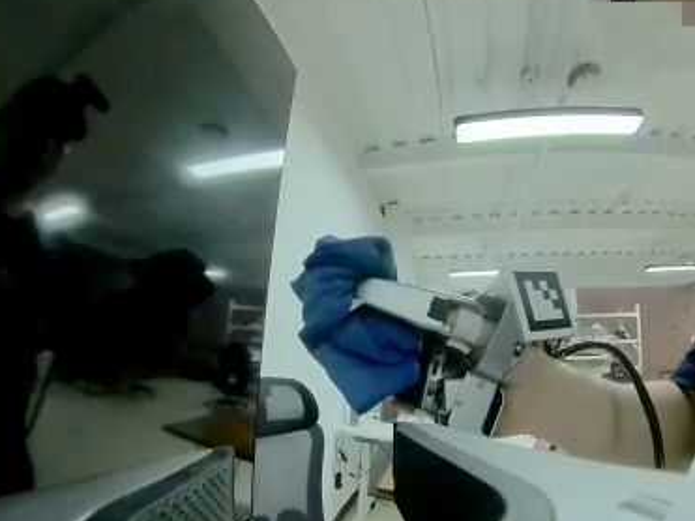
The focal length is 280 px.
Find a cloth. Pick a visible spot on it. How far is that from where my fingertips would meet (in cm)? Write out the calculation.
Where the fingertips would meet: pixel (331, 427), depth: about 11.0 cm
Cloth: pixel (345, 319), depth: about 23.1 cm
Forward = object depth - fingertip depth = 23.1 - 11.0 = 12.1 cm
Right of the fingertips: about 2.0 cm
Down from the fingertips: about -3.6 cm
Distance = sqrt(forward^2 + right^2 + down^2) = sqrt(12.1^2 + 2.0^2 + (-3.6)^2) = 12.8 cm
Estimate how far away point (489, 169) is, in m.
2.217
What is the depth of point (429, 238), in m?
3.594
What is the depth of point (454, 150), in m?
1.920
